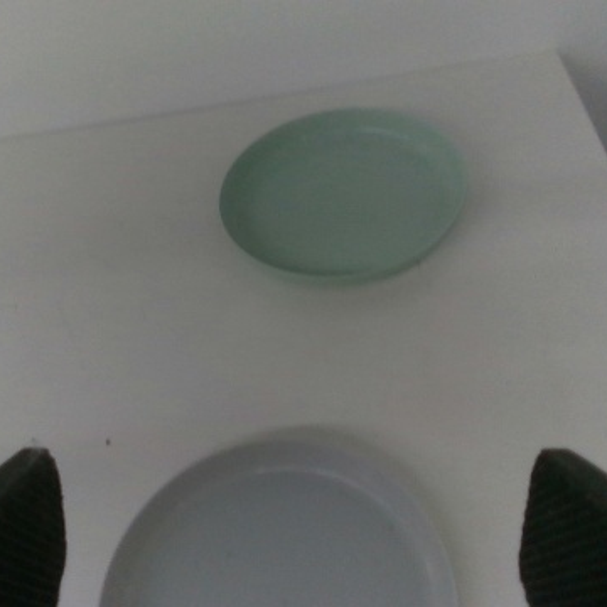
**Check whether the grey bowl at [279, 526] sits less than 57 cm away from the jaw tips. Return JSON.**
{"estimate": true}

